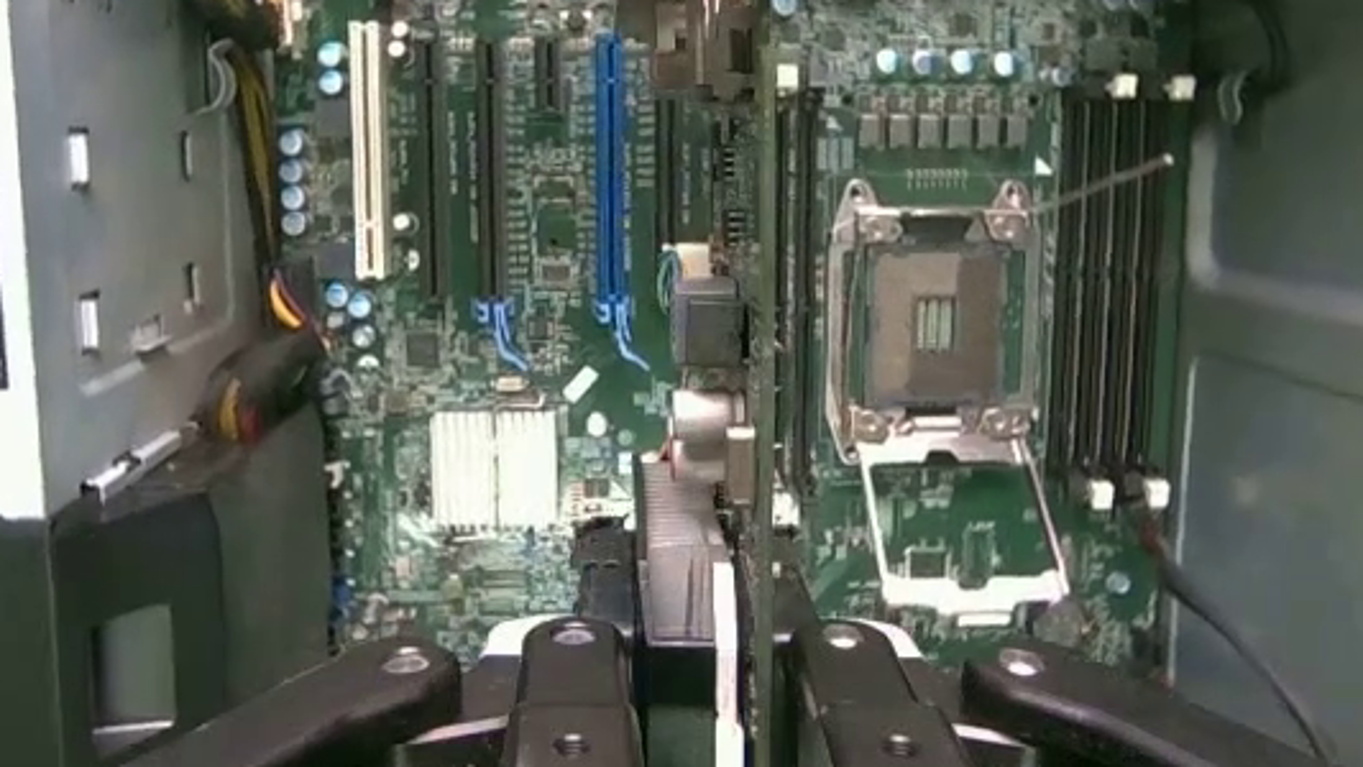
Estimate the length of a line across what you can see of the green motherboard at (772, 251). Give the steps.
Actual size ~ 31.7 cm
Opposite edges: (286, 246), (1176, 256)
Apparent size = sqrt((1176 - 286)**2 + (256 - 246)**2) = 890 px
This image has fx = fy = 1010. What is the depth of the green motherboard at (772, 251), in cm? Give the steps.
Depth = focal length * actual size / apparent size = 1010 * 31.7 / 890 = 36.0 cm
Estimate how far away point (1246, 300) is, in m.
0.33
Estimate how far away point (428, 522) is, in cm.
36.2
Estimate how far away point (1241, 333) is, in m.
0.34
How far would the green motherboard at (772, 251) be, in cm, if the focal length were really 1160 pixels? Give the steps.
Depth = focal length * actual size / apparent size = 1160 * 31.7 / 890 = 41.3 cm
